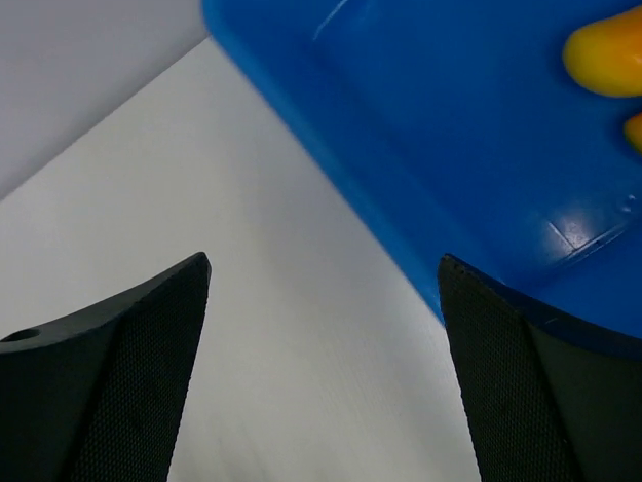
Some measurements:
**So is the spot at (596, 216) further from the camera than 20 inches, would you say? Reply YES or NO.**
NO

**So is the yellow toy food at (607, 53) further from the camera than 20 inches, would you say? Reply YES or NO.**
NO

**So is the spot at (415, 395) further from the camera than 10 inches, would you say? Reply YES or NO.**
YES

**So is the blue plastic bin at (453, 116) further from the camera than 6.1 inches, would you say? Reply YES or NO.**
YES

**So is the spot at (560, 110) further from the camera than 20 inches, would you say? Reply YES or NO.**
NO

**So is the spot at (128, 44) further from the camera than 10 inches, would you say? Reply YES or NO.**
YES

